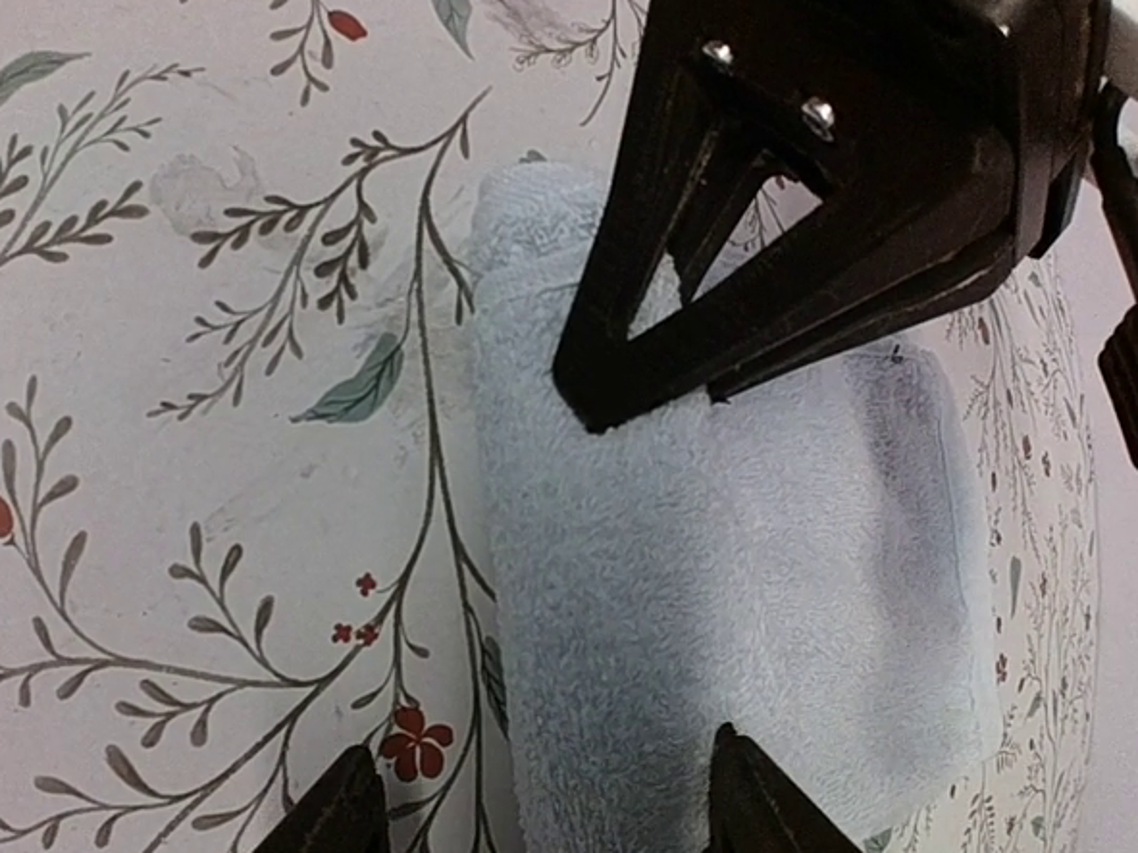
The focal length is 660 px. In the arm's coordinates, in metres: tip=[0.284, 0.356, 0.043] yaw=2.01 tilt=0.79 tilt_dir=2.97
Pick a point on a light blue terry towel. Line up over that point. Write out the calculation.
Light blue terry towel: at (842, 524)
Spot straight below the gripper: (461, 726)
Gap right in the picture ≈ 0.107 m
Gap up in the picture ≈ 0.039 m
Picture right, in the arm's axes = (cos(yaw), sin(yaw)) = (cos(2.01), sin(2.01)) = (-0.425, 0.905)
Picture up, in the arm's axes = (-sin(yaw), cos(yaw)) = (-0.905, -0.425)
Move = gap right × picture right + gap up × picture up = 0.107 × (-0.425, 0.905) + 0.039 × (-0.905, -0.425) = (-0.081, 0.080) m
Goal = tip + move = (0.284, 0.356) + (-0.081, 0.080) = (0.203, 0.436) m
Distance to move = √((-0.081)² + 0.080²) = 0.114 m
Already lined up (within 0.02 m)? 0.114 ≥ 0.02, so no
